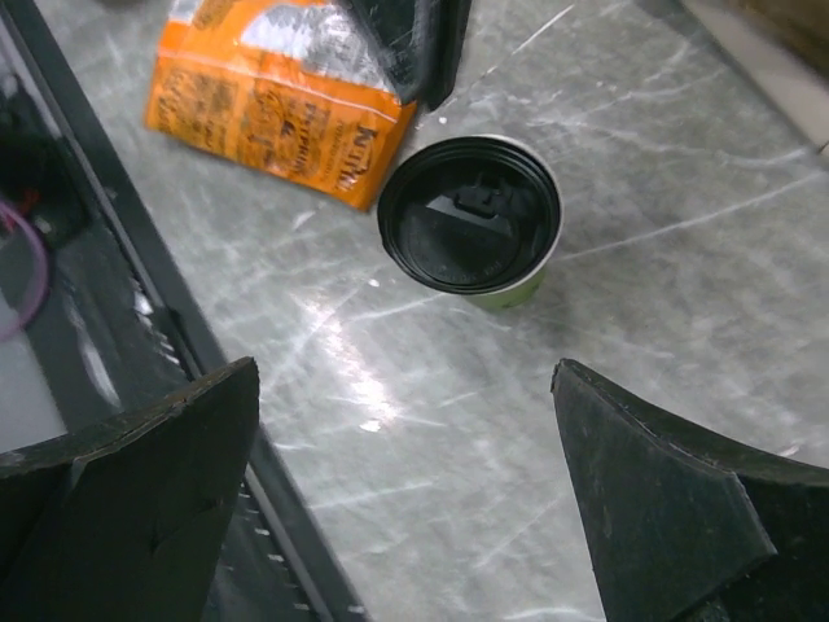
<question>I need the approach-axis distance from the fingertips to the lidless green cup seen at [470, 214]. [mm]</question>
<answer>126 millimetres</answer>
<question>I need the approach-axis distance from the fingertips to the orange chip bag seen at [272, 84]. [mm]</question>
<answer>323 millimetres</answer>
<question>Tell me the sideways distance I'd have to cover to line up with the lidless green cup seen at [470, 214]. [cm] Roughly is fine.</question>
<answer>right by 3 centimetres</answer>
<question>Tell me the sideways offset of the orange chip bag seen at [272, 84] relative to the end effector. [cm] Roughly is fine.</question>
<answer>left by 12 centimetres</answer>
